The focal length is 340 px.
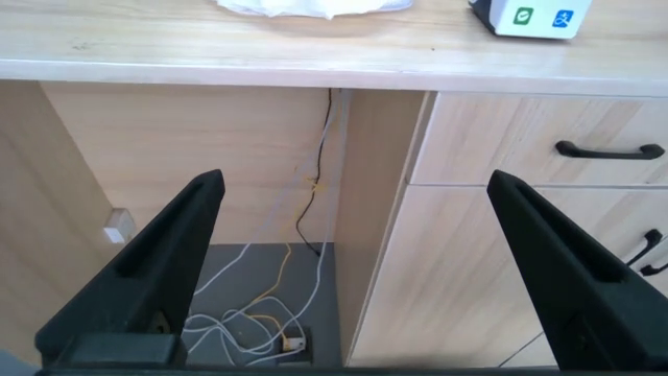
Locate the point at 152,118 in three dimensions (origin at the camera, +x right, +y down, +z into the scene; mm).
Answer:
(-443, -198, 863)

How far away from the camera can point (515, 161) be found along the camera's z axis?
0.440 metres

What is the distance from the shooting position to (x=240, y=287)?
1.143m

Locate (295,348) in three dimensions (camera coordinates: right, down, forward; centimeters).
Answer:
(-9.7, 46.0, 103.6)

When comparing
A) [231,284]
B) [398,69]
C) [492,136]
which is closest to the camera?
[398,69]

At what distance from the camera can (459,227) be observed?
1.612ft

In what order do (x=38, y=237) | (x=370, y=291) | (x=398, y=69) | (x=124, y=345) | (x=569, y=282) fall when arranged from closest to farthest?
(x=124, y=345) < (x=569, y=282) < (x=398, y=69) < (x=370, y=291) < (x=38, y=237)

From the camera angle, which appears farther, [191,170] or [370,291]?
[191,170]

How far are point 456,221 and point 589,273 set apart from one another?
0.415 metres

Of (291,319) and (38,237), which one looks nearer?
(38,237)

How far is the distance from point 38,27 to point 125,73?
0.131 meters

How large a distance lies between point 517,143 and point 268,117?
2.013 ft

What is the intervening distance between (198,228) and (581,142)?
0.477m

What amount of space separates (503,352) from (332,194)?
0.634 metres

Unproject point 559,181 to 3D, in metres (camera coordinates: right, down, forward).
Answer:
(0.330, -0.022, 0.476)

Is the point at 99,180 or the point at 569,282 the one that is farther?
the point at 99,180

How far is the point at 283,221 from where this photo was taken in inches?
46.36

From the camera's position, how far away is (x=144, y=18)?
0.372 meters

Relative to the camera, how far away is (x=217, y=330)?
1.063 m

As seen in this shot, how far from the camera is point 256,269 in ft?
3.880

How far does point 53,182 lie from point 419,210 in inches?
34.38

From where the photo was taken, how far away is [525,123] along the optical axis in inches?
15.30

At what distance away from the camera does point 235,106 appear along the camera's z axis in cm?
84.5
